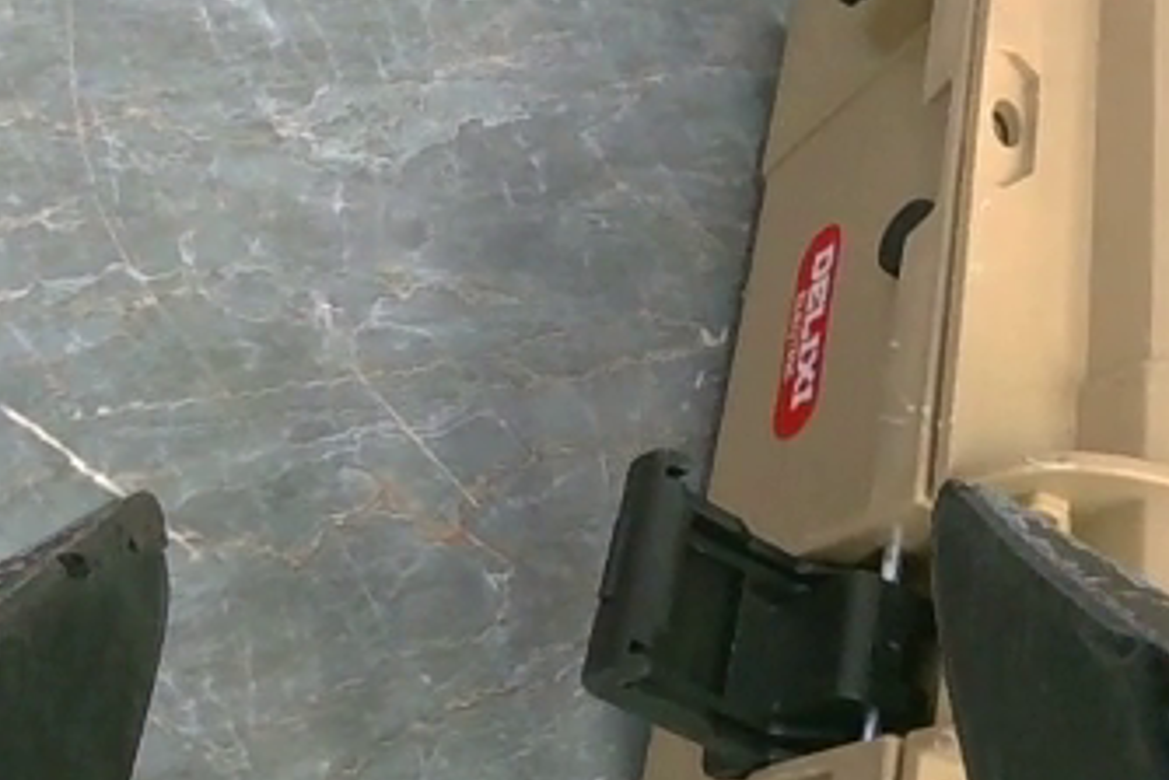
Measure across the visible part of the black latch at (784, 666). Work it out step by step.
Physical size ≈ 6.5 cm
Endpoints: (607, 566), (896, 730)
Size in pixels = √((896 − 607)² + (730 − 566)²) = 332 px
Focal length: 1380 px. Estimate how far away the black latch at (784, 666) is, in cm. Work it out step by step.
Distance from the camera = focal length × physical size / size in pixels = 1380 × 6.5 / 332 = 27.0 cm
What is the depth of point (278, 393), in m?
0.421
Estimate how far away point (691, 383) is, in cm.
49.2
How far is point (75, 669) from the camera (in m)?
0.121
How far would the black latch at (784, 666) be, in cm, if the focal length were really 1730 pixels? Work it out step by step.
Distance from the camera = focal length × physical size / size in pixels = 1730 × 6.5 / 332 = 33.9 cm
